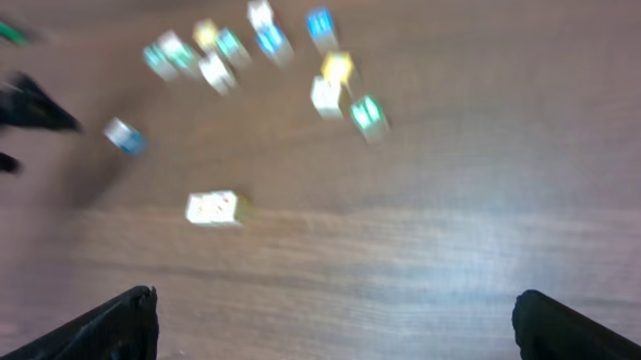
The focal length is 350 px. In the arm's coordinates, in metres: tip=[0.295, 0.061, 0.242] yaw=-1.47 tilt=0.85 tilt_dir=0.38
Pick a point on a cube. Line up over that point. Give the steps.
Cube: at (366, 111)
Spot straight below the gripper: (428, 313)
Error right in the image ~ -0.049 m
Error up in the image ~ 0.203 m
Image right, in the arm's axes = (cos(yaw), sin(yaw)) = (cos(-1.47), sin(-1.47)) = (0.101, -0.995)
Image up, in the arm's axes = (-sin(yaw), cos(yaw)) = (0.995, 0.101)
Move = error right * image right + error up * image up = -0.049 * (0.101, -0.995) + 0.203 * (0.995, 0.101) = (0.197, 0.069) m
Target = tip + move = (0.295, 0.061) + (0.197, 0.069) = (0.492, 0.130) m
Distance to move = sqrt(0.197**2 + 0.069**2) = 0.209 m
Lined up already (within 0.02 m)? 0.209 >= 0.02, so no
